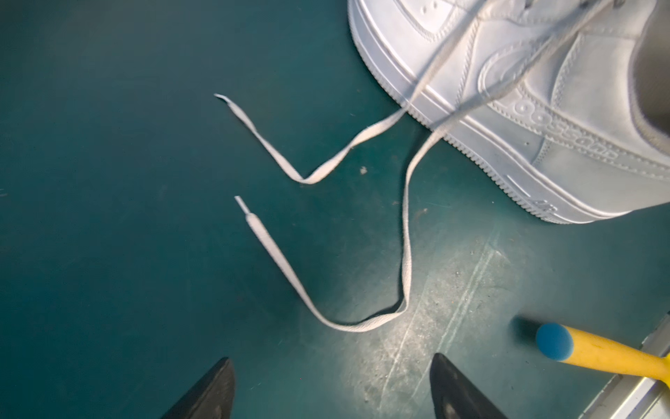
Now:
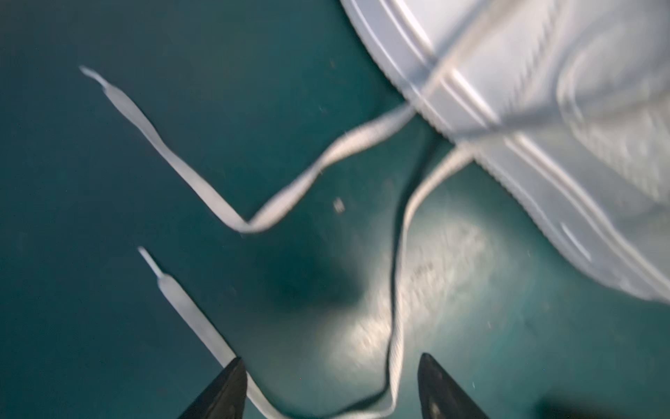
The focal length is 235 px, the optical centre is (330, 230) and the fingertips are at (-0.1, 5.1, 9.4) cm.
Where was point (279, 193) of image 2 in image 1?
[325, 162]
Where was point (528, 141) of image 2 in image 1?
[470, 117]
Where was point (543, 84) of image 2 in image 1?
[471, 85]
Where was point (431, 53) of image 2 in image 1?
[414, 78]
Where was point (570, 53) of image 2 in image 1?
[479, 68]
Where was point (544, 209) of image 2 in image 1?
[493, 166]
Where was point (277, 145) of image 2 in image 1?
[325, 134]
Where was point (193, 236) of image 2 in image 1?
[270, 188]
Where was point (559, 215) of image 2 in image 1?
[503, 168]
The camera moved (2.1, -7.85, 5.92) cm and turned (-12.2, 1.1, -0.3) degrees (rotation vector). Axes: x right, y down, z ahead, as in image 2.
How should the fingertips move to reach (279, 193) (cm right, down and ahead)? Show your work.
Match in image 1: (325, 162)
Lens distortion: small
Corrected for the turn = (325, 162) rotated by (12.2, -1.1, 0.3) degrees = (320, 103)
Shift in y = 103 - 193 = -90 px
Pixels from centre = 103 - 230 = -127 px
Depth = (focal length * move down - pixels from centre * move ahead) / shift = (235 * (-7.85) - (-127) * 5.92) / (-90) = (-1844.75 - (-751.84)) / (-90) = -1092.91 / (-90) = 12.1 cm
Right of the camera = (x - centre x) * depth / focal length = (279 - 330) * 12.1 / 235 = -2.6 cm
Down from the camera = (y - centre y) * depth / focal length = (193 - 230) * 12.1 / 235 = -1.9 cm
From the fingertips = (right, down, depth) - fingertips = (-2.6, -1.9, 12.1) - (-0.1, 5.1, 9.4) = (-2.5, -7.0, 2.7) cm
Between the fingers? no
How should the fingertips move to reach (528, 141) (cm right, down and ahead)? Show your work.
Match in image 1: (470, 117)
Lens distortion: small, but non-square pixels can throw off triangulation
Depth by eye ~ 9.6 cm
Right of the camera = (x - centre x) * depth / focal length = (528 - 330) * 9.6 / 235 = 8.1 cm
Down from the camera = (y - centre y) * depth / focal length = (141 - 230) * 9.6 / 235 = -3.6 cm
From the fingertips = (right, down, depth) - fingertips = (8.1, -3.6, 9.6) - (-0.1, 5.1, 9.4) = (8.2, -8.7, 0.2) cm
Between the fingers? no
